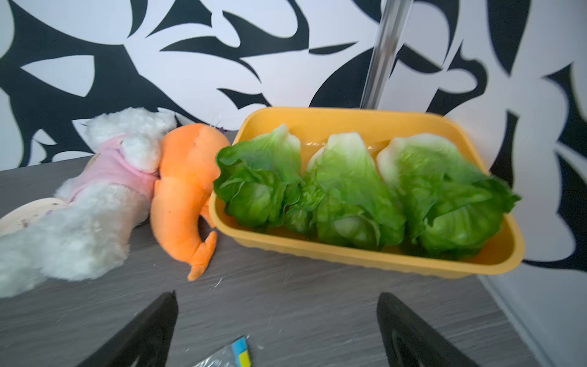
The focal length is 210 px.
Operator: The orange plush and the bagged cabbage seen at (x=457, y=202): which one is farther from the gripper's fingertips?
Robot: The orange plush.
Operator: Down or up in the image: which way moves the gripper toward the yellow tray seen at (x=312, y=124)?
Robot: Up.
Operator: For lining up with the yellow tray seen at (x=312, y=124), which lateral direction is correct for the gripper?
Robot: Right.
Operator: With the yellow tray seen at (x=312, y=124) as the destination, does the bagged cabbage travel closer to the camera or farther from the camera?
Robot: Farther.
